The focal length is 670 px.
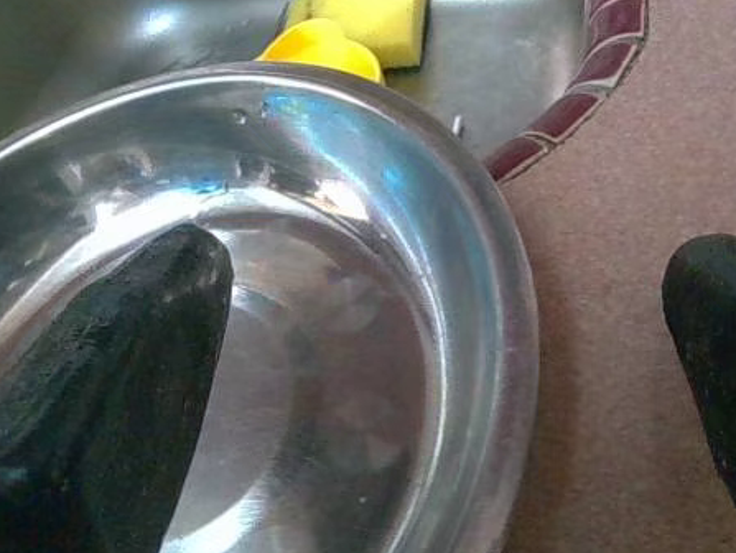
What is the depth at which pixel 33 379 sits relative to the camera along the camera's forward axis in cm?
6.6

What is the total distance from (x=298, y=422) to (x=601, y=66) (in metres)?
0.12

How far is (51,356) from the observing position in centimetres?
6.9

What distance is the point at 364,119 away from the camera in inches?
5.32

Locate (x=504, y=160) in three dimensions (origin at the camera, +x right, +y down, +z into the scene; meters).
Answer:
(0.032, -0.028, 0.154)

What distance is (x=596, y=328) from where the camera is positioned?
0.12 metres

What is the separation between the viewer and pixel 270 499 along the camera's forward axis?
0.13 m

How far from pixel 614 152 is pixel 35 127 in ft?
0.45

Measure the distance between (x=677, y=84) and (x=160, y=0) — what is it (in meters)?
0.45

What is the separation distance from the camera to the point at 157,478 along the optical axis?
0.08 metres

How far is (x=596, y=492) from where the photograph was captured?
107mm

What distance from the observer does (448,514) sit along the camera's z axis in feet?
0.29

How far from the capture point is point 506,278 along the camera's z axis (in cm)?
10.2

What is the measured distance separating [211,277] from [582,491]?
2.65 inches

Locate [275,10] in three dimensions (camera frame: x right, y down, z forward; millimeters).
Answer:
(-68, -197, 479)

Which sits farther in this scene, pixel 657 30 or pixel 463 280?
pixel 657 30

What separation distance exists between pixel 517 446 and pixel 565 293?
0.05 meters

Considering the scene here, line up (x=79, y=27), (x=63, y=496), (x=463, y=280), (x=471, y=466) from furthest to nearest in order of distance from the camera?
(x=79, y=27) > (x=463, y=280) > (x=471, y=466) > (x=63, y=496)

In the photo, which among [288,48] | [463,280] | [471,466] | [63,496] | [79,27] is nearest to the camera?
[63,496]

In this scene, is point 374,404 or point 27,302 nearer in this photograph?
point 374,404

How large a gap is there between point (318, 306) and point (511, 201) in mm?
49

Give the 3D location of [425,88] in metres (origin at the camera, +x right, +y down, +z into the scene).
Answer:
(0.037, -0.121, 0.414)

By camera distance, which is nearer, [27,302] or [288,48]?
[27,302]
